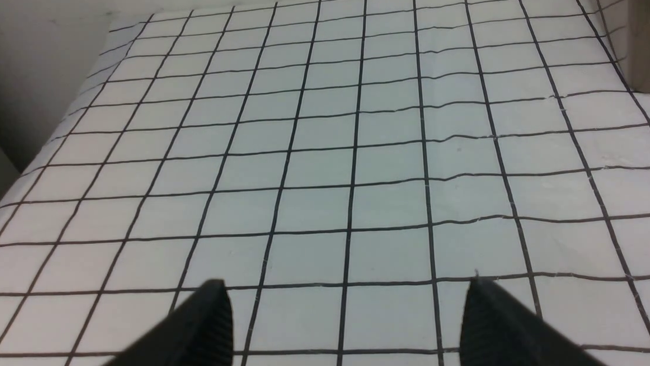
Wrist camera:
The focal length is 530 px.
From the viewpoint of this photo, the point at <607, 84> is 375 mm away.
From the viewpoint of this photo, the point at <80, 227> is 342 mm away.
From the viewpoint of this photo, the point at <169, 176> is 369 mm away.
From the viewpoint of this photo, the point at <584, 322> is 246 mm away.
